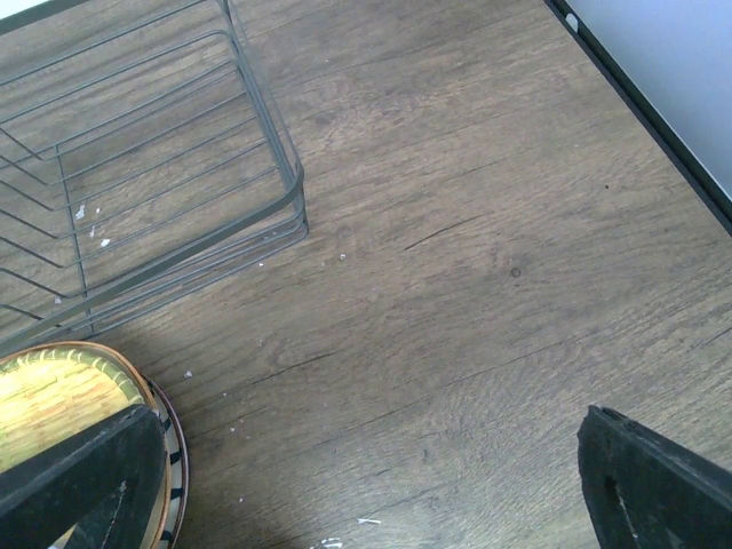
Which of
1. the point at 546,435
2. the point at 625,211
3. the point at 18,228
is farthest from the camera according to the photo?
the point at 18,228

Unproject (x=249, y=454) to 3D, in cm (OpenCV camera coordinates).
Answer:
(-8.5, 13.4, 32.9)

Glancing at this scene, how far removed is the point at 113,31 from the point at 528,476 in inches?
23.45

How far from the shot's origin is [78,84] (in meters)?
0.470

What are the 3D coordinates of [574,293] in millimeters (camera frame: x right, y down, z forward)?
(162, 15, 342)

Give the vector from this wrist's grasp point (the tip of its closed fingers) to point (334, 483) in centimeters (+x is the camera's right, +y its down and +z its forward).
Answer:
(-2.2, 11.5, 22.2)

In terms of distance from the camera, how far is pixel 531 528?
295 millimetres

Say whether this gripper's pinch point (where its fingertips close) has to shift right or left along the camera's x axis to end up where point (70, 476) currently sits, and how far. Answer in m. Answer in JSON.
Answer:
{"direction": "left", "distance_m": 0.046}

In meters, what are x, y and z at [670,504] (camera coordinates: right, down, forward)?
(0.046, 0.035, 0.067)

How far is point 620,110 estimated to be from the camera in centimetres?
38.7

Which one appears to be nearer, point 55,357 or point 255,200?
point 55,357

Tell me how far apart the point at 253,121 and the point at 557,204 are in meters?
0.288

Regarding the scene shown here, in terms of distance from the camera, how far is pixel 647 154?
1.220ft

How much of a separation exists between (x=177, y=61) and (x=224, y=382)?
1.120 feet

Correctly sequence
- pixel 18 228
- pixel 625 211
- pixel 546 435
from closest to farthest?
pixel 546 435 → pixel 625 211 → pixel 18 228

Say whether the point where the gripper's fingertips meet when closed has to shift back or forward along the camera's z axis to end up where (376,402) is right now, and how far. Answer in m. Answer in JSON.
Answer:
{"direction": "forward", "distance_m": 0.237}

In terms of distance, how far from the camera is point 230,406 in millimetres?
343

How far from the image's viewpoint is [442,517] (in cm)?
30.3

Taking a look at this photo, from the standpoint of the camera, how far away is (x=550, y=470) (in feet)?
1.000

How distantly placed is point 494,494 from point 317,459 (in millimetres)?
126

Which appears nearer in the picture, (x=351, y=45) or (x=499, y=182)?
(x=499, y=182)

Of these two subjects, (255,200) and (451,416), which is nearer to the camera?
(451,416)

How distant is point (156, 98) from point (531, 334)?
42.2cm

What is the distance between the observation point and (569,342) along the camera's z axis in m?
0.331

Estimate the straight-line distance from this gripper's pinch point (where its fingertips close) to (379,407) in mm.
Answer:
244

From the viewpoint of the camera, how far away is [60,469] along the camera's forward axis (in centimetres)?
6.6

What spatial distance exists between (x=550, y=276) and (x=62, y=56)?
1.810 ft
